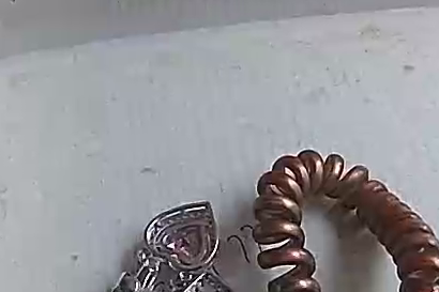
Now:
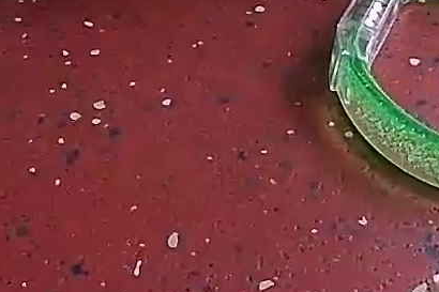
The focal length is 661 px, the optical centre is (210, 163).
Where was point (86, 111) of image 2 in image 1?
out of view
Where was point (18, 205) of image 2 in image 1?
out of view
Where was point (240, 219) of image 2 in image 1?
out of view
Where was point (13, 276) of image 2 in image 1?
out of view
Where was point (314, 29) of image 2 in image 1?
out of view
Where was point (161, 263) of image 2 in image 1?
out of view
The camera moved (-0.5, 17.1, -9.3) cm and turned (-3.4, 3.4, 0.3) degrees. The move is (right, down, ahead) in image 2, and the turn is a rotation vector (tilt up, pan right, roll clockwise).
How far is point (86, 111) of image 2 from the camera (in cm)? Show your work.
In image 1: out of view, so can't triangulate
Depth by eye ≈ 16.2 cm
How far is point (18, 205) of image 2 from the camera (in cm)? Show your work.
In image 1: out of view, so can't triangulate
Depth by eye ≈ 14.7 cm
